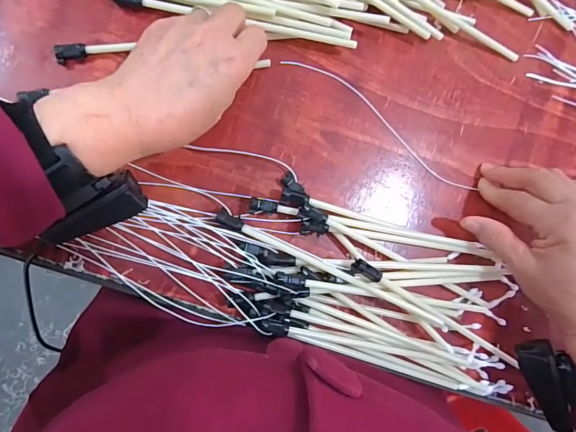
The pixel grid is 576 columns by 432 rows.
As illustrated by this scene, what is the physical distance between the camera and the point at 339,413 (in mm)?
184

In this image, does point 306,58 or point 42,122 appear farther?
point 306,58

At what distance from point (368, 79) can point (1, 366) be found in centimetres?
105.4

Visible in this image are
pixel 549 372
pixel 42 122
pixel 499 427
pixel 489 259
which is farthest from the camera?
pixel 499 427

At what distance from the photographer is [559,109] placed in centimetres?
37.2

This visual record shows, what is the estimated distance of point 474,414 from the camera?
0.845 m

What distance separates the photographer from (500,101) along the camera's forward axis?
0.364 meters

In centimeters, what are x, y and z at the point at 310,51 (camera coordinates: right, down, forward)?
(2.0, -14.6, 33.8)

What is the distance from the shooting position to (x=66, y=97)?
222 millimetres

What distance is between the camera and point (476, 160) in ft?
1.192

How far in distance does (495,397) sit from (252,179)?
0.308 meters

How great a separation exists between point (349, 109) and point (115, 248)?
0.236 metres

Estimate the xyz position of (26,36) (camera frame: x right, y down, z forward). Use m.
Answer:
(-0.212, -0.145, 0.303)

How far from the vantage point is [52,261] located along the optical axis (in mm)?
308

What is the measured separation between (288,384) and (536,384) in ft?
0.823

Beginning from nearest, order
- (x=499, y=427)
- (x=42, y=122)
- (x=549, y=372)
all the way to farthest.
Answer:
1. (x=42, y=122)
2. (x=549, y=372)
3. (x=499, y=427)

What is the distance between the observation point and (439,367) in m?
0.346

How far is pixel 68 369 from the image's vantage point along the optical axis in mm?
352

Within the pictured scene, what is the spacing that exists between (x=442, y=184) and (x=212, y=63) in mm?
232

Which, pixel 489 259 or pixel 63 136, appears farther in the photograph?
pixel 489 259

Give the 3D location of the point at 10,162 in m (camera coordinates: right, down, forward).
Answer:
(-0.145, -0.028, 0.195)

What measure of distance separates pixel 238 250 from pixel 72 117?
0.153m

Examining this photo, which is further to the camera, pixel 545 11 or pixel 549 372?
pixel 545 11
